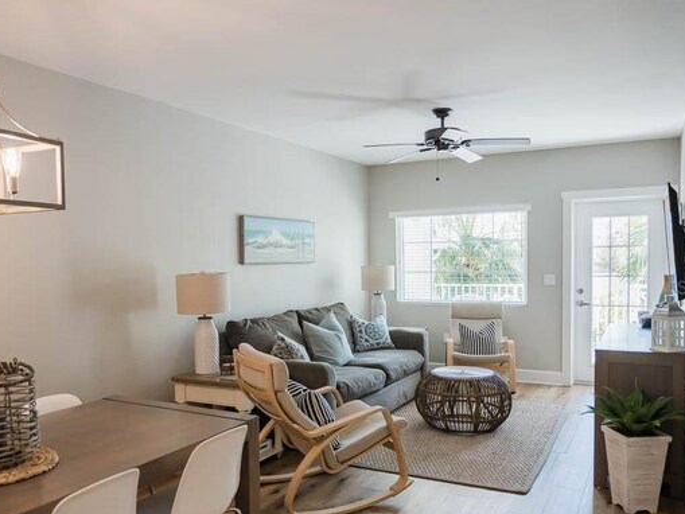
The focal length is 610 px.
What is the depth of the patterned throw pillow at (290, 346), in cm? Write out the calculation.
Edge pixels: (273, 341), (310, 360)
Real span ≈ 32.0 cm
Apparent span = √((310 - 273)² + (360 - 341)²) = 42 px
Depth = focal length × real span / apparent span = 610 × 32.0 / 42 = 464.8 cm
